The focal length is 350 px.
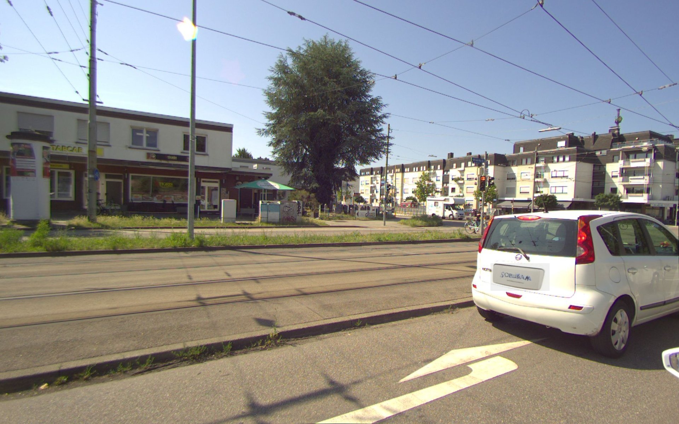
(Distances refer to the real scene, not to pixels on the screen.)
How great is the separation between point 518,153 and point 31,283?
77277 millimetres

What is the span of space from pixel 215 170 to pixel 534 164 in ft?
202

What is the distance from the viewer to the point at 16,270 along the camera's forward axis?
6.61 meters

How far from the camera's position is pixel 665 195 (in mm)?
57230

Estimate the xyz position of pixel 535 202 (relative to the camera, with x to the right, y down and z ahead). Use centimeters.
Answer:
(3454, -203, 6205)

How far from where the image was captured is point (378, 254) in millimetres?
10058

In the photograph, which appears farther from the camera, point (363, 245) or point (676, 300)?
point (363, 245)

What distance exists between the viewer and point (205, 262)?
809 centimetres

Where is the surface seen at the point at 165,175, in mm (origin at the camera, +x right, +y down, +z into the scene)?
(-15746, -3326, 31052)

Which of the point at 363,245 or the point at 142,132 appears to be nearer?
the point at 363,245

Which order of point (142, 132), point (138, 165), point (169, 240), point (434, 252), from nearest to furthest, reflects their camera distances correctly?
point (169, 240) → point (434, 252) → point (142, 132) → point (138, 165)

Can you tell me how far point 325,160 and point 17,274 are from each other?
107 feet

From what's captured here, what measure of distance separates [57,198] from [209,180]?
1174 centimetres

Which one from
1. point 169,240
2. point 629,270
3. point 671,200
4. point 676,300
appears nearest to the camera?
point 629,270

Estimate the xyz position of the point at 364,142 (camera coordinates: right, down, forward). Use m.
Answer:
(2.20, -6.88, 34.49)

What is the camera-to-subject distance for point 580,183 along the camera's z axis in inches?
2509

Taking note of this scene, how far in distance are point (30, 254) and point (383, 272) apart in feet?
26.6

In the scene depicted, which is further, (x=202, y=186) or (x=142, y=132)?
(x=202, y=186)

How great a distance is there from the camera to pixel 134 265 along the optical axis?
24.3ft

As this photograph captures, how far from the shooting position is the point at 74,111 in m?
22.1

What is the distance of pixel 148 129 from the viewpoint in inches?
1018

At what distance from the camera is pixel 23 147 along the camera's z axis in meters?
15.7

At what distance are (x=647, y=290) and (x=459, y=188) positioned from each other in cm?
7810
